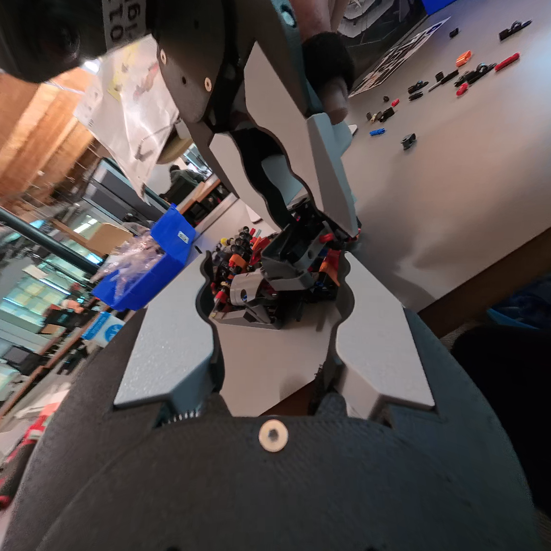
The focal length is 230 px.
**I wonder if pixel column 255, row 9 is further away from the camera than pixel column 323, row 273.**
No

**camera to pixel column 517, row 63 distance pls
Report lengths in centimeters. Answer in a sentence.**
The depth of pixel column 517, row 63 is 19.7 cm.

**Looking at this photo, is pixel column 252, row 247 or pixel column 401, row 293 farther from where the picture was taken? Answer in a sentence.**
Comparing pixel column 252, row 247 with pixel column 401, row 293, the object at greater depth is pixel column 252, row 247.

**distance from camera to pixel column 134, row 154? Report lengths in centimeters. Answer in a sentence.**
From the viewpoint of this photo, pixel column 134, row 154 is 35.8 cm away.

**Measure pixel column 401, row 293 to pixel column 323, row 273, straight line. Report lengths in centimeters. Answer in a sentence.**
A straight line from pixel column 401, row 293 to pixel column 323, row 273 would be 4.7 cm long.

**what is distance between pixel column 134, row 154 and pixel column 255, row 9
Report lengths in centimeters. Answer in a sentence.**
Pixel column 134, row 154 and pixel column 255, row 9 are 34.3 cm apart.

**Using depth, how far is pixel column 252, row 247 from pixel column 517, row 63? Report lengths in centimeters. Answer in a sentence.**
In the real scene, pixel column 252, row 247 and pixel column 517, row 63 are separated by 27.5 cm, point to point.

